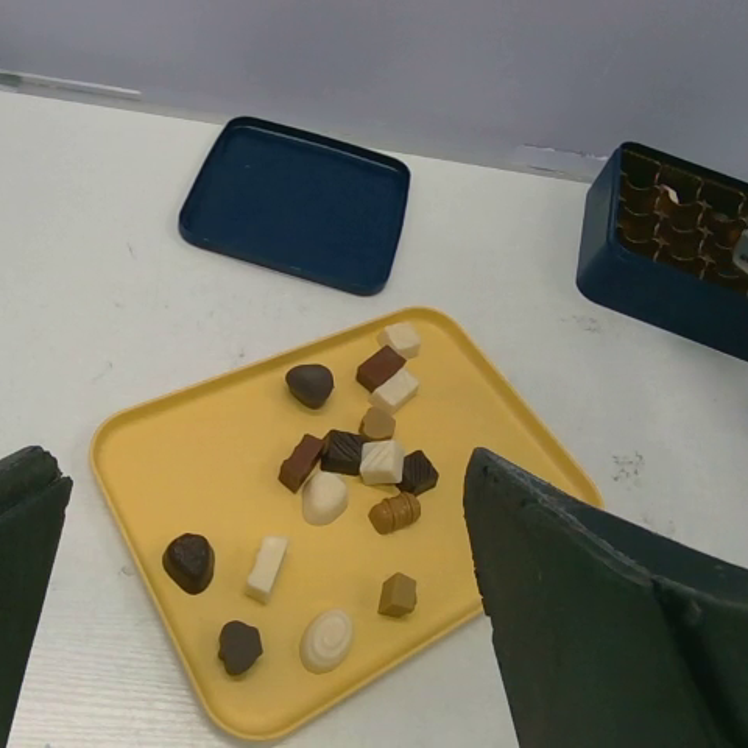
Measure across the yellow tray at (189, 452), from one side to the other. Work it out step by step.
True size ≈ 22.2 cm
Opposite edges: (279, 356), (424, 646)
Apparent size = √((424 - 279)² + (646 - 356)²) = 324 px
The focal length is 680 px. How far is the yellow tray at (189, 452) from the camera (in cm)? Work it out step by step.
Depth = focal length · true size / apparent size = 680 · 22.2 / 324 = 46.6 cm
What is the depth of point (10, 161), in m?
0.58
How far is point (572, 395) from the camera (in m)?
0.54
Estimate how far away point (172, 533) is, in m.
0.42
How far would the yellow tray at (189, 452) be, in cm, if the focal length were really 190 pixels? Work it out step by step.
Depth = focal length · true size / apparent size = 190 · 22.2 / 324 = 13.0 cm
